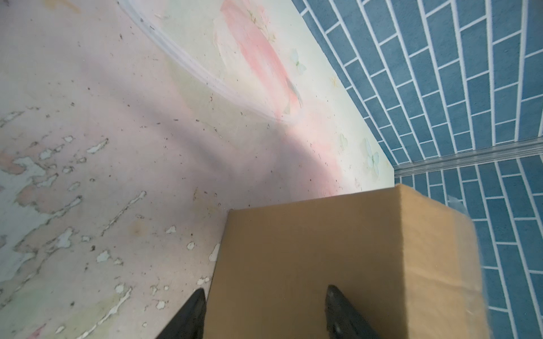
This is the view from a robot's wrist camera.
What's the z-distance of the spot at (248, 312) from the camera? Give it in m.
Roughly 0.131 metres
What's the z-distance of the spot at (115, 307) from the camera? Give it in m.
Roughly 0.139 metres
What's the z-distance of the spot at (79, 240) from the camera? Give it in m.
Roughly 0.132 metres
